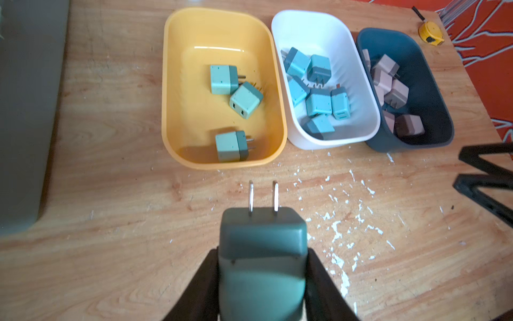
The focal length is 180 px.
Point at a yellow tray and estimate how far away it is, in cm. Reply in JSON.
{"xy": [180, 55], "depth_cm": 31.1}
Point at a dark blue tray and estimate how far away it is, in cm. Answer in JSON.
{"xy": [433, 91], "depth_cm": 36.8}
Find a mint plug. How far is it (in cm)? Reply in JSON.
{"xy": [262, 249], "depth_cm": 7.4}
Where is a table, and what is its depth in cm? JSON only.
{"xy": [111, 263], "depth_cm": 22.4}
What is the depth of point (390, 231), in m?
0.321
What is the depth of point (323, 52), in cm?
39.1
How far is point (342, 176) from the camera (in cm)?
33.1
